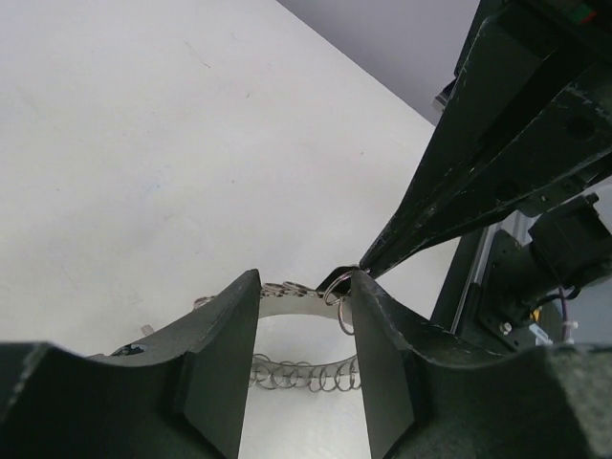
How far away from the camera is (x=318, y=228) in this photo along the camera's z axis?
1.364 feet

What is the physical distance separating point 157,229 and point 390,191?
1.013ft

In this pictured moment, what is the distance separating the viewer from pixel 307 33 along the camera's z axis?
0.672 meters

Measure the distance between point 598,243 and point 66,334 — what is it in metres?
0.480

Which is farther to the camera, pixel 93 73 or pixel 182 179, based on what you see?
pixel 93 73

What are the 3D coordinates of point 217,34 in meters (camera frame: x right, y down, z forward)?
(-0.133, -0.294, 0.545)

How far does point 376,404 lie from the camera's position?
10.2 cm

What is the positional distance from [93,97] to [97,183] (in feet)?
0.375

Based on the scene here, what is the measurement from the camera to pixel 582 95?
0.101 m

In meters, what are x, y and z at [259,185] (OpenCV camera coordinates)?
(-0.054, -0.056, 0.414)

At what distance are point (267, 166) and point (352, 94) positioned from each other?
0.266 meters

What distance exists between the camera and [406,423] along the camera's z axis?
0.070 metres

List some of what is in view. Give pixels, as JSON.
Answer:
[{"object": "band", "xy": [296, 309]}]

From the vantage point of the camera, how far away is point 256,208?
393mm

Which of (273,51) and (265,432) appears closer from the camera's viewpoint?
(265,432)

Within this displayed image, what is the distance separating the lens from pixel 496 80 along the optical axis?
0.384ft

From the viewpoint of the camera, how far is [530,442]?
37 millimetres

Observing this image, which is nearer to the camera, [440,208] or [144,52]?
[440,208]
